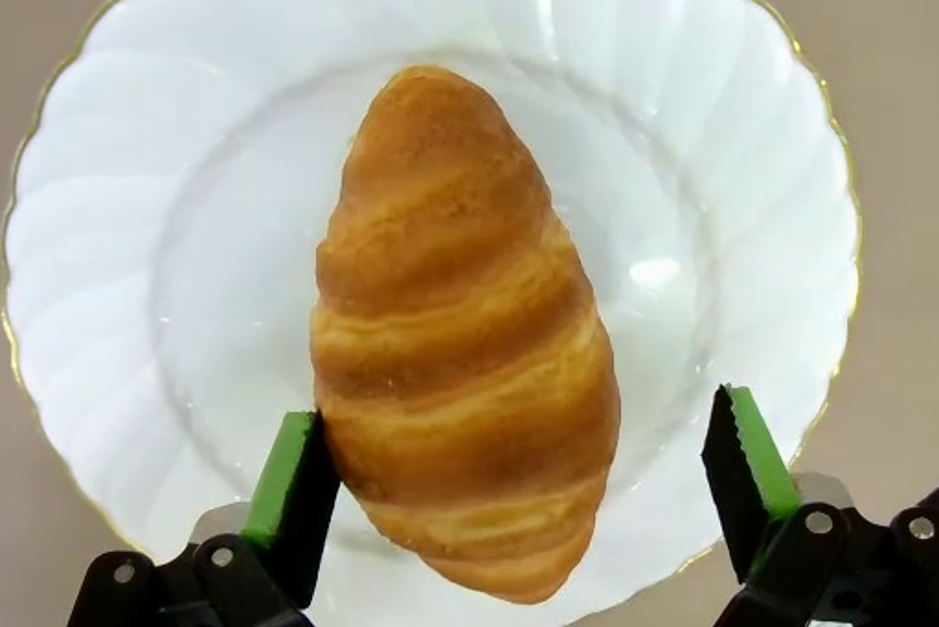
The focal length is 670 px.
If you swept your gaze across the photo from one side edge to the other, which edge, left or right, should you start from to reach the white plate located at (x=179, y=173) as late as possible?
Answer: Right
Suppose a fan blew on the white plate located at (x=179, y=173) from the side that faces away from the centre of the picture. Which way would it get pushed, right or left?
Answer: Right
